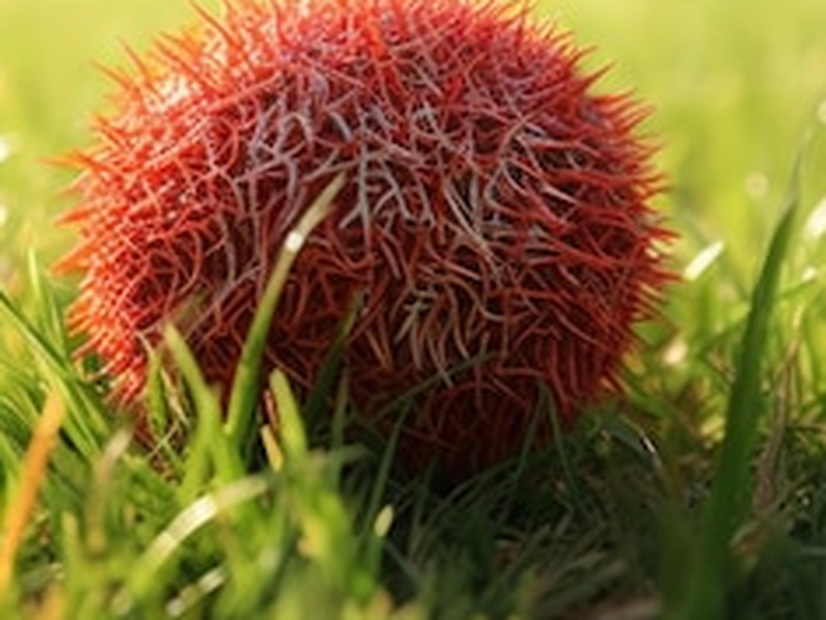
depth of the point at [355, 250]
In centimeters, please. Answer: 33.6
i need the depth for the red spiky ball
In centimeters, please. Answer: 33.6
Say how far the red spiky ball at pixel [407, 229] is from the point at [369, 285]. In centimeters, please. Answer: 0.8
